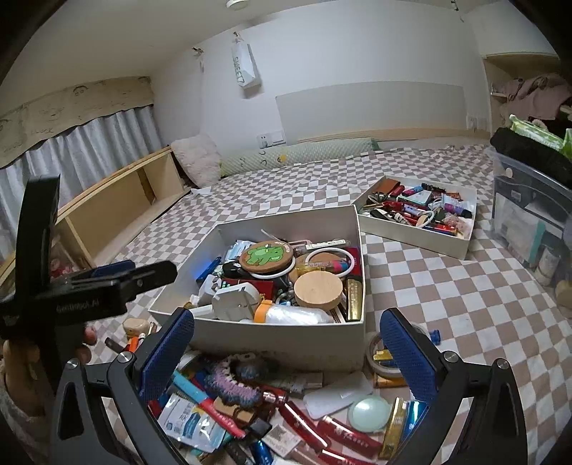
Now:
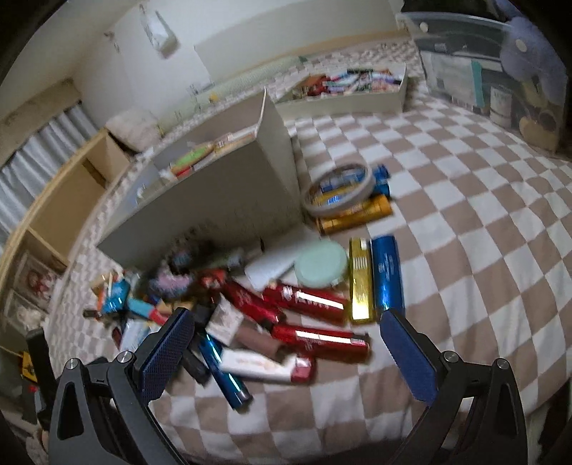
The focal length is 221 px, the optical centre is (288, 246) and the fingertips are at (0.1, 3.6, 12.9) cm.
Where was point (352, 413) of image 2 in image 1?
out of view
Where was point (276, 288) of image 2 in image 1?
[330, 424]
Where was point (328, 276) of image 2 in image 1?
[372, 426]
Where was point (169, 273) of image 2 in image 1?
[229, 375]
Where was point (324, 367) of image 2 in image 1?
out of view
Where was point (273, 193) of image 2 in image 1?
[352, 353]
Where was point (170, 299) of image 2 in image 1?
[230, 403]
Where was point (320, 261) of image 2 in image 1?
[370, 412]
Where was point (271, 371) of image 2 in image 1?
out of view
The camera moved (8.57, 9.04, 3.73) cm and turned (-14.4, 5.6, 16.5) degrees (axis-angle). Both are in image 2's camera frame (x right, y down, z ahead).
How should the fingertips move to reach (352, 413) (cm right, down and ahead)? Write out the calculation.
In image 1: out of view, so can't triangulate
Estimated depth: about 12.1 cm
Right of the camera: about 4.6 cm
Down from the camera: about 12.1 cm
From the fingertips = (right, down, depth) - fingertips = (4.6, 12.1, 12.1) - (0.1, 3.6, 12.9) = (4.5, 8.5, -0.8) cm
Is that point where the fingertips would close? no
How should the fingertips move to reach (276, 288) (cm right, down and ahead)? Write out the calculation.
In image 1: (330, 424)
Lens distortion: too large to triangulate
Estimated depth: about 19.6 cm
Right of the camera = (x - centre x) * depth / focal length = (276 - 288) * 19.6 / 221 = -1.1 cm
Down from the camera = (y - centre y) * depth / focal length = (288 - 246) * 19.6 / 221 = 3.7 cm
From the fingertips = (right, down, depth) - fingertips = (-1.1, 3.7, 19.6) - (0.1, 3.6, 12.9) = (-1.2, 0.1, 6.7) cm
Is that point where the fingertips would close? no
